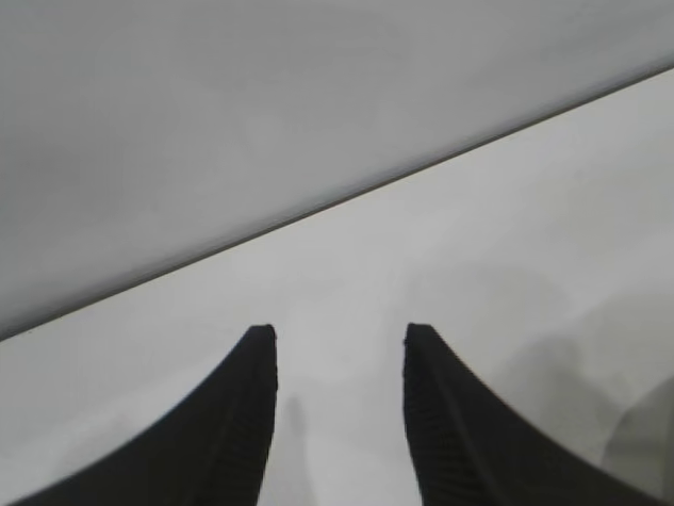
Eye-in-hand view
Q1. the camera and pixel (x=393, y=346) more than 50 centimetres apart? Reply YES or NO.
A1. NO

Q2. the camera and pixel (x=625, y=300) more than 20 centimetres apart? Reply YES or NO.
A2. YES

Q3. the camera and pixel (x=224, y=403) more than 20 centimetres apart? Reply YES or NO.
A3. NO

